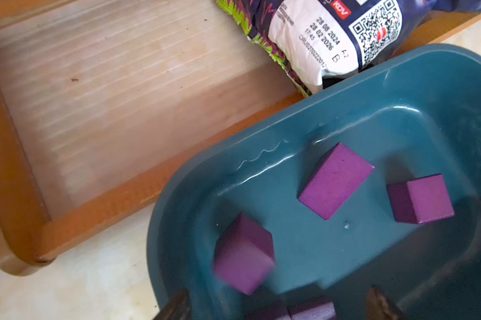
What's the end-to-end length of the purple brick located at (342, 172)? Use millimetres. Roughly is fine.
54
Would a 20 millimeters slot accommodate the purple brick located at (342, 172) widthwise?
nope
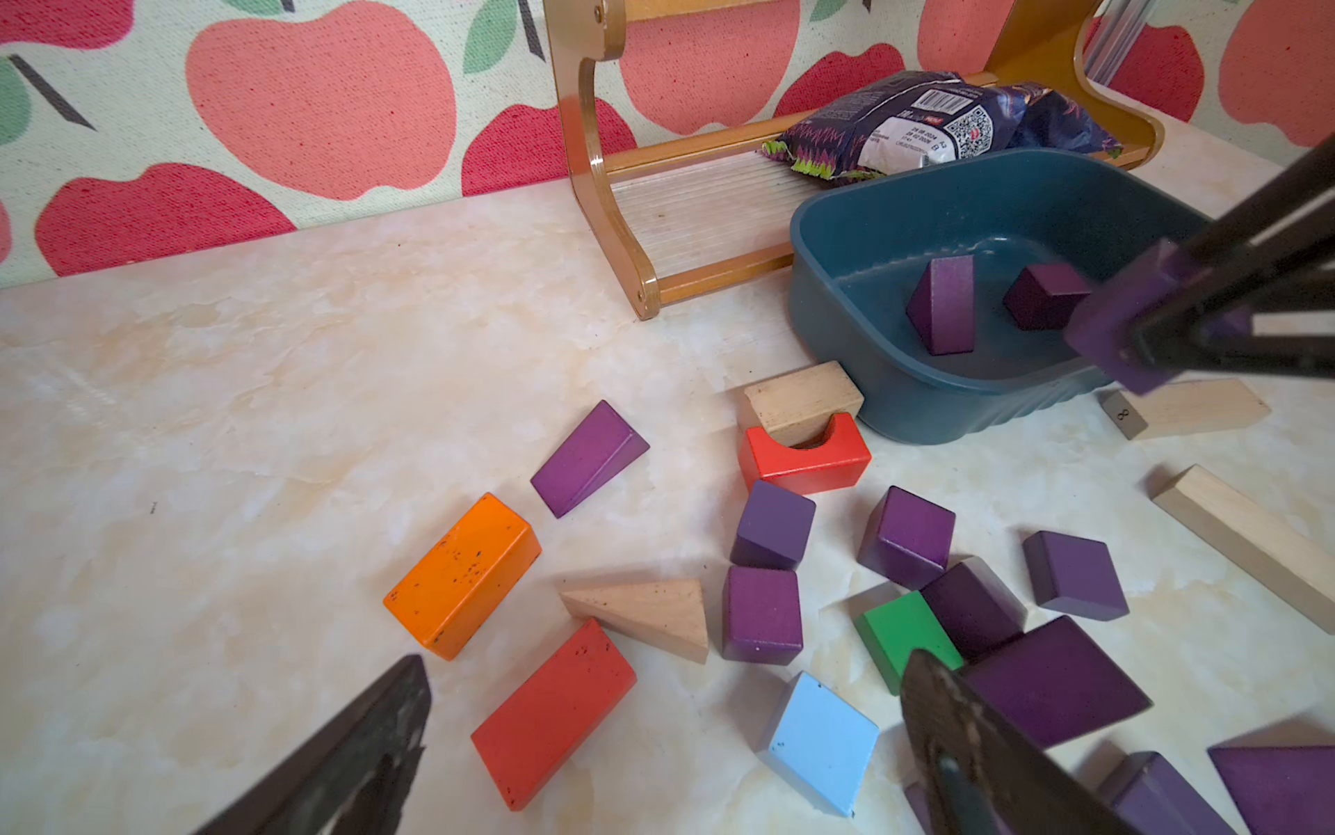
Would a 20 millimeters slot accommodate the orange block located at (466, 575) widthwise?
nope
